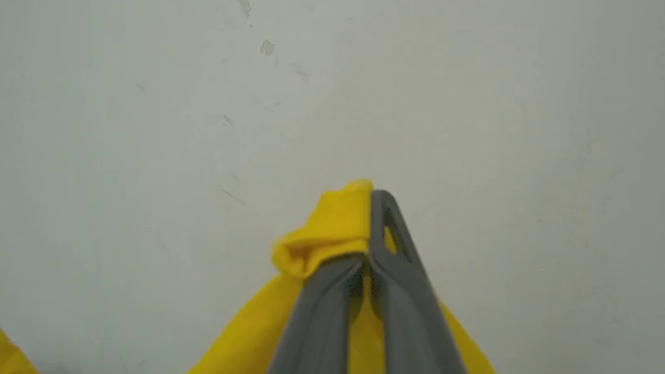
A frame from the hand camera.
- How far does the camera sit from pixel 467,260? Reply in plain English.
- From the lens, pixel 467,260 is about 42.5 cm away.
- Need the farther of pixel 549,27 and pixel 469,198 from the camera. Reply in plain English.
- When pixel 549,27 and pixel 469,198 are compared by camera distance, the farther is pixel 469,198.
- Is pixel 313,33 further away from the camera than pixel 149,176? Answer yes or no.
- No
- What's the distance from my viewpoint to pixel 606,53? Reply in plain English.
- The z-distance from the camera to pixel 606,53 is 32.5 cm.
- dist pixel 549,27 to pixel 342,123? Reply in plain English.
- The Euclidean distance from pixel 549,27 to pixel 342,123 measures 22.1 cm.
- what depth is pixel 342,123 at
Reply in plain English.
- The camera sees pixel 342,123 at a depth of 42.5 cm.
